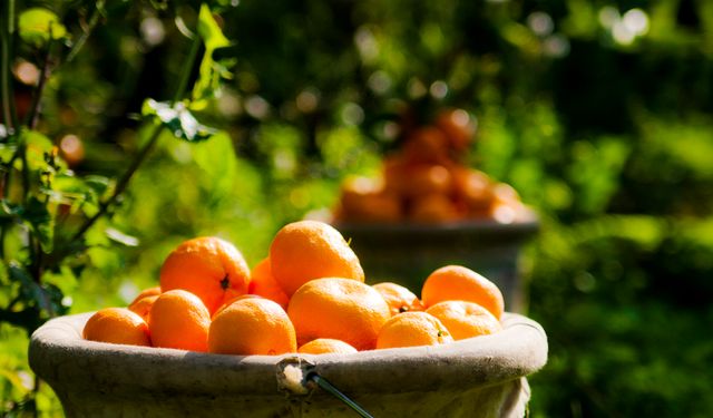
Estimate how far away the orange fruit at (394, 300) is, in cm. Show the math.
Edge pixels: (372, 286), (422, 308)
True size ≈ 4.3 cm
Size in the image = √((422 - 372)² + (308 - 286)²) = 55 px
Focal length ≈ 2070 px
Depth = focal length · true size / size in the image = 2070 · 4.3 / 55 = 161.8 cm
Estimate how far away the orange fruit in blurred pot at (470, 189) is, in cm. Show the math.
Edge pixels: (473, 169), (473, 217)
True size ≈ 7.3 cm
Size in the image = 217 - 169 = 48 px
Depth = focal length · true size / size in the image = 2070 · 7.3 / 48 = 314.8 cm
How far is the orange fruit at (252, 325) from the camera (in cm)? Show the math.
Edge pixels: (209, 331), (295, 331)
True size ≈ 6.1 cm
Size in the image = 295 - 209 = 86 px
Depth = focal length · true size / size in the image = 2070 · 6.1 / 86 = 146.8 cm
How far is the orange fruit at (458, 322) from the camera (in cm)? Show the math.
Edge pixels: (425, 310), (500, 328)
True size ≈ 5.8 cm
Size in the image = √((500 - 425)² + (328 - 310)²) = 77 px
Depth = focal length · true size / size in the image = 2070 · 5.8 / 77 = 155.9 cm
